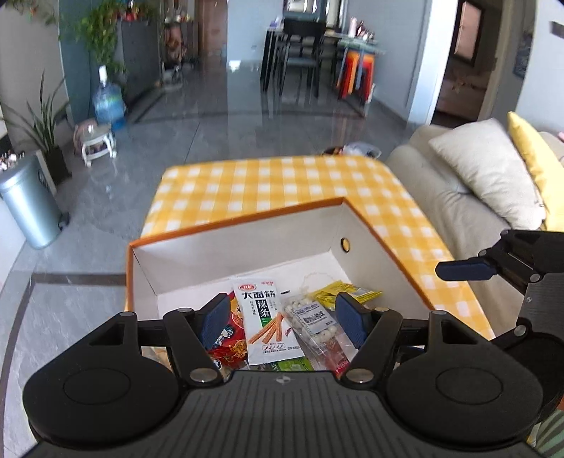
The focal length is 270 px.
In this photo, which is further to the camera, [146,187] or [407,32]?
[407,32]

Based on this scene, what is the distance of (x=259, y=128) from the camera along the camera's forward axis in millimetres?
1857

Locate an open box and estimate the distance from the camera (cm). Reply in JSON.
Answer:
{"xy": [246, 243], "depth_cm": 35.1}

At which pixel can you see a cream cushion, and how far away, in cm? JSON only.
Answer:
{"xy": [485, 168], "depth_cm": 57.0}

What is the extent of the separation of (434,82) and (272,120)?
1469 millimetres

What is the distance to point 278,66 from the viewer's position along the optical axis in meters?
2.72

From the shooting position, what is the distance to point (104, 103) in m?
1.61

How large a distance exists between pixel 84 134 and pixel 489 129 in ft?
7.08

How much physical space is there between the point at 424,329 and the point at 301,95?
2941mm

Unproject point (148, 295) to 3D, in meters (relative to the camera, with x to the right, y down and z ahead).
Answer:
(-0.174, 0.085, 0.307)

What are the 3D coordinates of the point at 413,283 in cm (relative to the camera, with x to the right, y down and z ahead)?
(14.6, 6.0, 26.6)

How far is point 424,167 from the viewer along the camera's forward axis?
76.3cm

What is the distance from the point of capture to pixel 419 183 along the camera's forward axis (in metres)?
0.75

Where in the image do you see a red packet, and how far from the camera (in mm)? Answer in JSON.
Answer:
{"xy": [230, 339], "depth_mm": 294}

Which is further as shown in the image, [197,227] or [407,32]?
[407,32]

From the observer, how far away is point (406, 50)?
5.980 feet

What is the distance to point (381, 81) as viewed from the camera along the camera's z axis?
235.9 cm

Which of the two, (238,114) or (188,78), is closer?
(238,114)

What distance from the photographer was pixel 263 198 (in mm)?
536

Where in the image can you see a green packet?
(294,365)

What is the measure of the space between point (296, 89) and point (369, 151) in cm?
216.9

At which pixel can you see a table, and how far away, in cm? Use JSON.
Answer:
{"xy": [282, 182], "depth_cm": 58.0}
